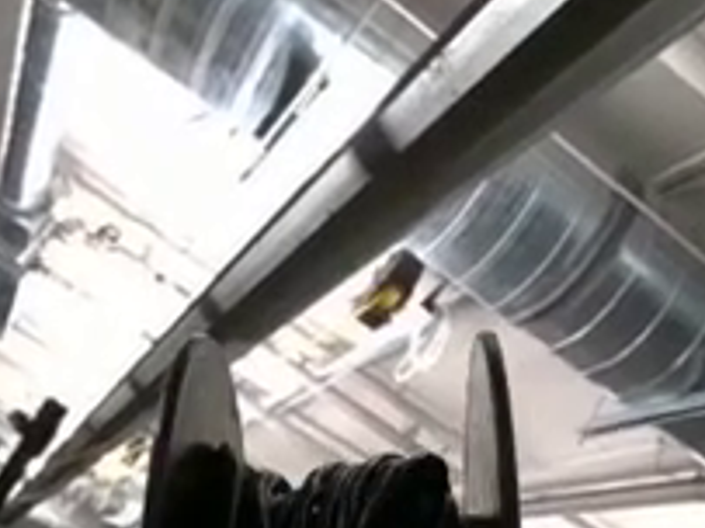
Measured in 3D, the distance from the surface at 553,92 to the surface at 189,401 is 1.50 m.
As for the surface at 543,321 and the surface at 189,401, the farther away is the surface at 543,321.
The surface at 654,105 lies at roughly 2.77 m from the camera.
The surface at 494,526 has a depth from the camera of 0.11 m.
Of the pair the surface at 553,92 and the surface at 439,185, the one farther out is the surface at 439,185.
The distance between the lens and the surface at 626,199 is 2.87 m.
